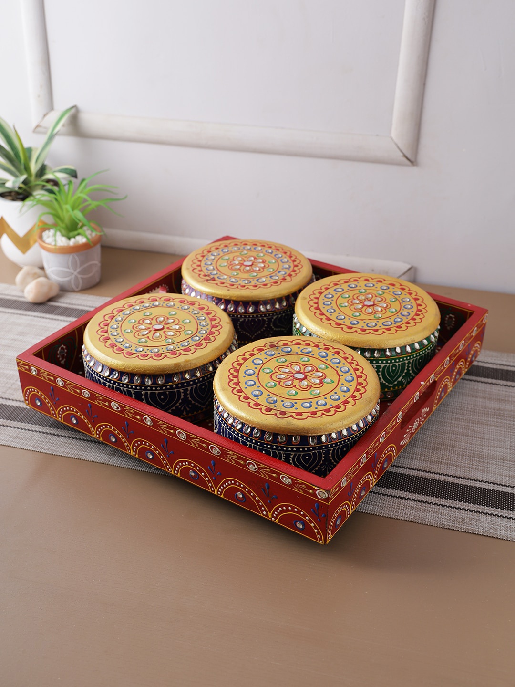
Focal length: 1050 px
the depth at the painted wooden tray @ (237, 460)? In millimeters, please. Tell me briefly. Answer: The camera is 661mm from the painted wooden tray @ (237, 460).
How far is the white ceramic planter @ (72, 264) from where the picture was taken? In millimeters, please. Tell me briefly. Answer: Maybe 981mm.
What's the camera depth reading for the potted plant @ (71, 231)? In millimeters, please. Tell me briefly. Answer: The camera is 986mm from the potted plant @ (71, 231).
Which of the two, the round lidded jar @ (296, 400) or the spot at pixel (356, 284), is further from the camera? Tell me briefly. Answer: Looks like the spot at pixel (356, 284).
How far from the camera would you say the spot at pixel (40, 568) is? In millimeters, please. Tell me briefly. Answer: It's roughly 658mm from the lens.
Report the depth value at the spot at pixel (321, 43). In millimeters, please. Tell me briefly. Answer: 957mm.
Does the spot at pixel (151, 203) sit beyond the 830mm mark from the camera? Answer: yes
